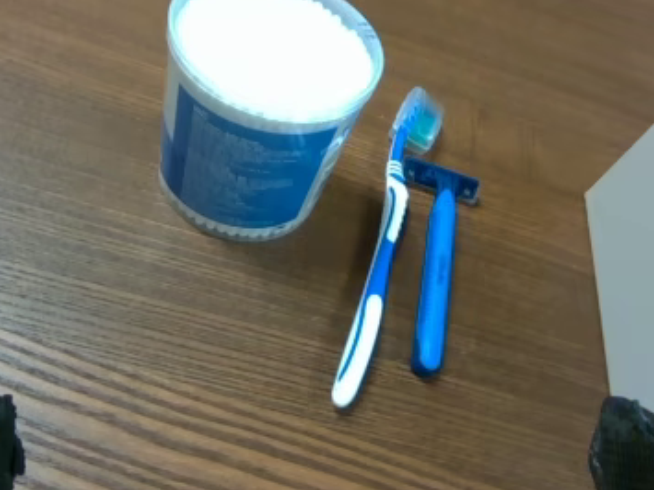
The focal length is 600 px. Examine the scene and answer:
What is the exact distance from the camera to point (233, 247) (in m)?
0.257

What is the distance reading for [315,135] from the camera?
20.9cm

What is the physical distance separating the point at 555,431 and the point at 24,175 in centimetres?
24.6

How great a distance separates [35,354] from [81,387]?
21mm

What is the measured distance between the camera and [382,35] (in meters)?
0.380

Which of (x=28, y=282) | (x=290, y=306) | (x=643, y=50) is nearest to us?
(x=28, y=282)

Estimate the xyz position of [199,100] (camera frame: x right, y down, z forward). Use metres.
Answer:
(-0.044, -0.049, 0.201)

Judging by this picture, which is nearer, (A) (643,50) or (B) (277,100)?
(B) (277,100)

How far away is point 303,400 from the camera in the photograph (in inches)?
8.98

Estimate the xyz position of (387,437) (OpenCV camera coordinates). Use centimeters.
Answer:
(2.3, 7.2, 22.9)

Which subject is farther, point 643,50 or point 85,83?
point 643,50

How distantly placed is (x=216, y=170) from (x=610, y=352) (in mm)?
196

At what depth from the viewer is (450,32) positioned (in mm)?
404

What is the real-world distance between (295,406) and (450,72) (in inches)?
9.61

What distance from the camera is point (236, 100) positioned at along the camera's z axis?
198 mm

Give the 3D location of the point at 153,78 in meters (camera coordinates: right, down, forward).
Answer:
(-0.089, -0.086, 0.301)

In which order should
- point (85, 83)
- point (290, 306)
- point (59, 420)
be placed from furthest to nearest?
point (85, 83) → point (290, 306) → point (59, 420)

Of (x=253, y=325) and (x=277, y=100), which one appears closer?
(x=277, y=100)

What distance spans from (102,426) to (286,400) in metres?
0.065

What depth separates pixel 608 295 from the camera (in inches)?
11.57

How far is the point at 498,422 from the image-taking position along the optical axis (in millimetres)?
246

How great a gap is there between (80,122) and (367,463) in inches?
7.66

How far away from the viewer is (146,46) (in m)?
0.313
